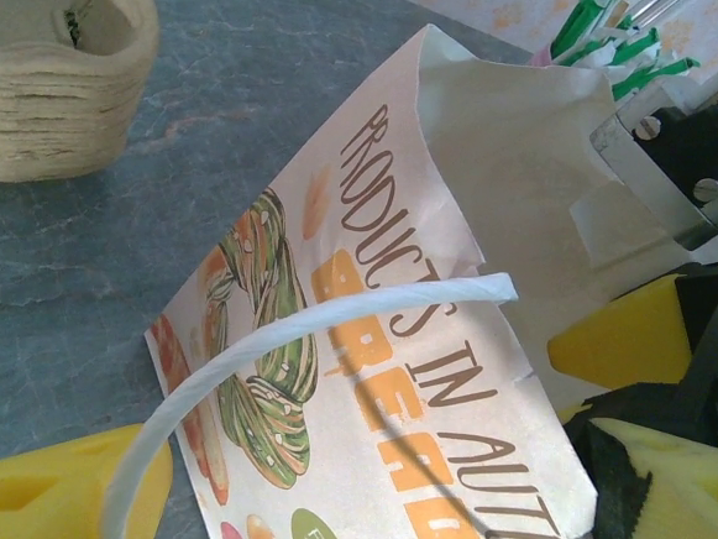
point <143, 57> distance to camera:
23 centimeters.
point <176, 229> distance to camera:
35 centimeters.
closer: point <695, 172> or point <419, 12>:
Point <695, 172>.
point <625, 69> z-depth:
40 centimeters.
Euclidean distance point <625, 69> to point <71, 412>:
47 centimeters.
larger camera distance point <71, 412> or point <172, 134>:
Point <172, 134>.
